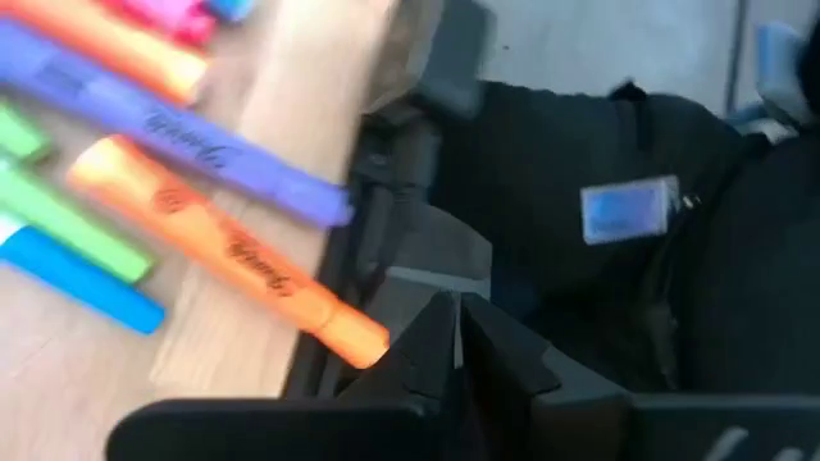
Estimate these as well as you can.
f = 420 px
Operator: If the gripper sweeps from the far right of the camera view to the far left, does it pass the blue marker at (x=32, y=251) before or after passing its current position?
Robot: After
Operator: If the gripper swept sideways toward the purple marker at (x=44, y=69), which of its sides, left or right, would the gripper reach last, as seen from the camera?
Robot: Left
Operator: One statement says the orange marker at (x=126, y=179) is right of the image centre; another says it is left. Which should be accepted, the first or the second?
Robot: The second
